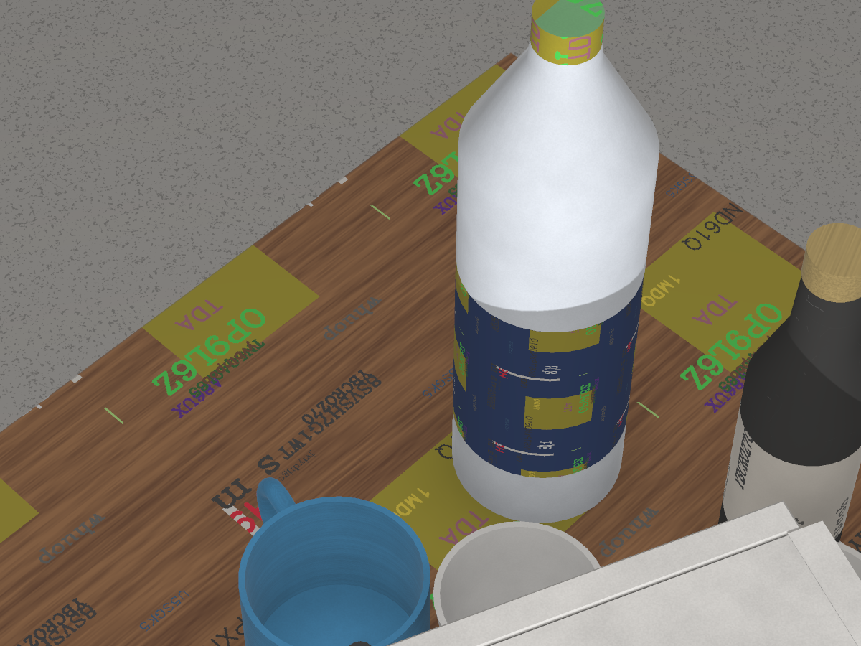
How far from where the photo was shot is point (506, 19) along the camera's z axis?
228.9 centimetres

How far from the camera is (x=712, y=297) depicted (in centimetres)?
123.9

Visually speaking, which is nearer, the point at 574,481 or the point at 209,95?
the point at 574,481

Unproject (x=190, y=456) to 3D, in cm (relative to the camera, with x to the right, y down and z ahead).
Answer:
(-12.4, 6.9, 117.0)

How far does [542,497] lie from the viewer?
44.41 inches

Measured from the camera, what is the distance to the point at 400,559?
1.077 meters

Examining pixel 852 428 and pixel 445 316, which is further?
pixel 445 316

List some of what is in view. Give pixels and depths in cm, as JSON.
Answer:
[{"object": "mug", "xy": [331, 573], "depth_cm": 111.0}]

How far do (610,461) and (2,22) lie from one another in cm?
131.5

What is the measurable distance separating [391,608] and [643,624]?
31.4 cm

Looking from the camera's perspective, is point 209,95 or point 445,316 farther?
point 209,95

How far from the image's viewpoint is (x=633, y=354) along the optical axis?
108.6cm

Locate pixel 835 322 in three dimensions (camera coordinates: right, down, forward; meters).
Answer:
(0.174, 0.000, 0.971)

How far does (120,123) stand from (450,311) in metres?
1.031

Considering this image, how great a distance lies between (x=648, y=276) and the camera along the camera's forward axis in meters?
1.248

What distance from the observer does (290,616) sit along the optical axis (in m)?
1.106

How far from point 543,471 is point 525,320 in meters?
0.116

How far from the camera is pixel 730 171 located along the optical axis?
216.1cm
